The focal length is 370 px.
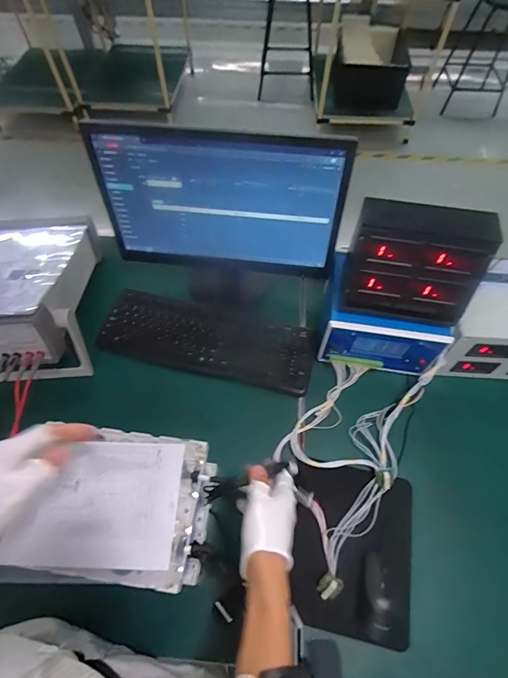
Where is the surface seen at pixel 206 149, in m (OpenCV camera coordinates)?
(-0.076, -0.302, 0.591)

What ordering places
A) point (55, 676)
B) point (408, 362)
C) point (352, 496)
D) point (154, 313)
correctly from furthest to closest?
point (154, 313) > point (408, 362) > point (352, 496) > point (55, 676)

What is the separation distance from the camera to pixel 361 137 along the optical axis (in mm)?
2190

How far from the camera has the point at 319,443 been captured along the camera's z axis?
659 millimetres

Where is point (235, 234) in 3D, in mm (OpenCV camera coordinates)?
(-36, -203, 724)

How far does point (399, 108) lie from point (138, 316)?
6.801ft

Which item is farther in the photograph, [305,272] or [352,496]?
[305,272]

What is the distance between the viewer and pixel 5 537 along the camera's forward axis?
0.453 meters

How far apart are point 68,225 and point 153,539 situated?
67.8 centimetres

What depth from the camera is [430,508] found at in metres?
0.694

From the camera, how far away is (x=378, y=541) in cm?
58.3

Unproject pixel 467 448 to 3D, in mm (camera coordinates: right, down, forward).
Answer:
(405, 208, 702)

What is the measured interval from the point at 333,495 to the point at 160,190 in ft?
1.998

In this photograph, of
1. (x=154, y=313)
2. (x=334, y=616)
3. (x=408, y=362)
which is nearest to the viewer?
(x=334, y=616)

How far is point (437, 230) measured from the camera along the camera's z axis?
525 mm

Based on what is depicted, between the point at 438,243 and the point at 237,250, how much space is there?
377mm

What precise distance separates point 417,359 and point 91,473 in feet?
1.854

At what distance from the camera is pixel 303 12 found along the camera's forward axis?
220.5 centimetres

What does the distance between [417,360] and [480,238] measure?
0.245 m

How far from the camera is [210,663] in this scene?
20.40 inches

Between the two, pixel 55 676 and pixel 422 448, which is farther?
pixel 422 448

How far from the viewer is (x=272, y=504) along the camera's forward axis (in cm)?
43.4
